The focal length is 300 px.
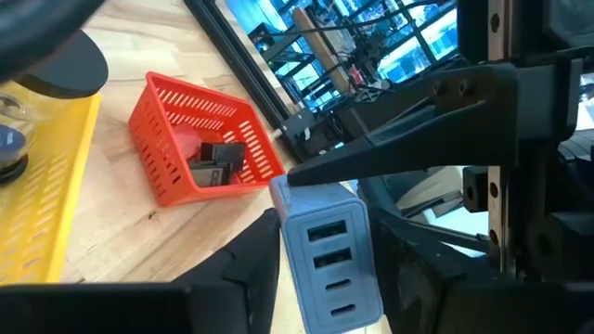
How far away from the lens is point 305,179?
11.5 cm

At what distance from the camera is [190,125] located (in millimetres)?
339

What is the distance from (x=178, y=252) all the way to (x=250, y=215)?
0.376ft

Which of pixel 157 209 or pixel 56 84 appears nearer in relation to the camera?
pixel 56 84

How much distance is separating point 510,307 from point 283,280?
0.327m

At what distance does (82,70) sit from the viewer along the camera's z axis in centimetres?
13.8

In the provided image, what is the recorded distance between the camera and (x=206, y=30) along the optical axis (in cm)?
51.0

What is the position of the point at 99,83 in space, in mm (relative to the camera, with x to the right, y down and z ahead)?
(-95, -41, 142)

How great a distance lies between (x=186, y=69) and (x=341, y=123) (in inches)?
10.03

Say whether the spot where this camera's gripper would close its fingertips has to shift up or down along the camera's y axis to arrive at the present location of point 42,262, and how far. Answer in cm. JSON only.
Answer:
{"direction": "down", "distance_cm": 2.2}

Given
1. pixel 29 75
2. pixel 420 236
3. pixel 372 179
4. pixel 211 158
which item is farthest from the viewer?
pixel 372 179

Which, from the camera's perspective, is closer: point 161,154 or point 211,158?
point 161,154

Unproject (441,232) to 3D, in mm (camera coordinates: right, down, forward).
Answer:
(257, 112, 541)

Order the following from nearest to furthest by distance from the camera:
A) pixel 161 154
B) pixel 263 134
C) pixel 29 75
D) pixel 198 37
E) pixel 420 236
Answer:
pixel 420 236
pixel 29 75
pixel 161 154
pixel 263 134
pixel 198 37

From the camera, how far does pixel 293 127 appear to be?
0.557 m

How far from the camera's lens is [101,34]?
0.308 m

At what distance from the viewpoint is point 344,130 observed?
0.511 m

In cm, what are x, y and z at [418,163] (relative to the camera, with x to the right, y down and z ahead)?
(4.1, -0.2, 10.4)

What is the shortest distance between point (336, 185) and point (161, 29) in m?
0.404

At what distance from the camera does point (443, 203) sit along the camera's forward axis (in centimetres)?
248.5

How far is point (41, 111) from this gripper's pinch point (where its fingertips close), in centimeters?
15.2

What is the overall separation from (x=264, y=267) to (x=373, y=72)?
1.788 meters

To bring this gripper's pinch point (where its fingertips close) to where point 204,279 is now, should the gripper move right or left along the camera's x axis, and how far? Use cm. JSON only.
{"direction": "left", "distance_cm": 2.8}

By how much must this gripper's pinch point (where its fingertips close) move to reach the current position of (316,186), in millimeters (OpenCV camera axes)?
(-3, -13, 3)

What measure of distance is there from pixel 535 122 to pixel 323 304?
0.286ft

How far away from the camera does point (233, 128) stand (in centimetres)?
38.1
